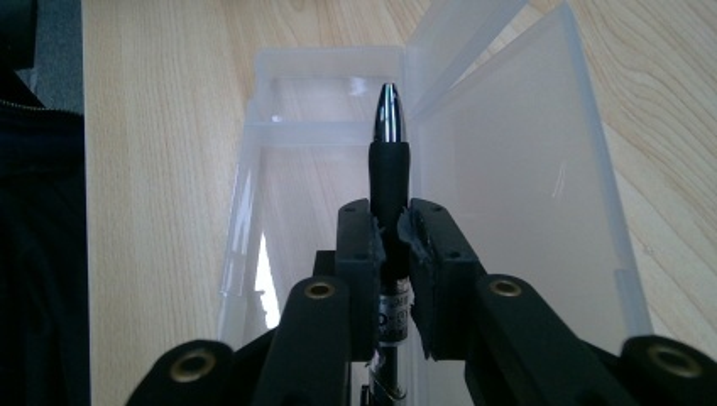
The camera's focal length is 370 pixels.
From the lens, the point at (668,102) is about 7 inches away.
From the lens, the point at (17,175) is about 10 inches away.
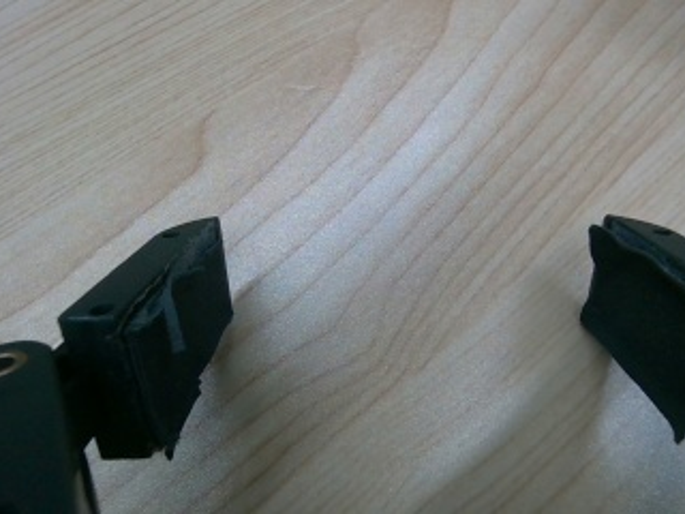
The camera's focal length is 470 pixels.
From the lens, the point at (317,403) is about 4 inches away.
From the lens, the point at (26,326) is about 4 inches away.
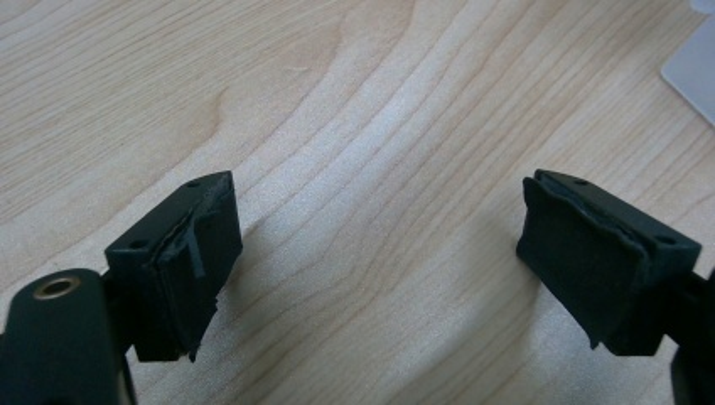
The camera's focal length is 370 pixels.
From the lens, the point at (655,383) is about 3 inches away.
From the lens, the point at (295,203) is about 4 inches away.
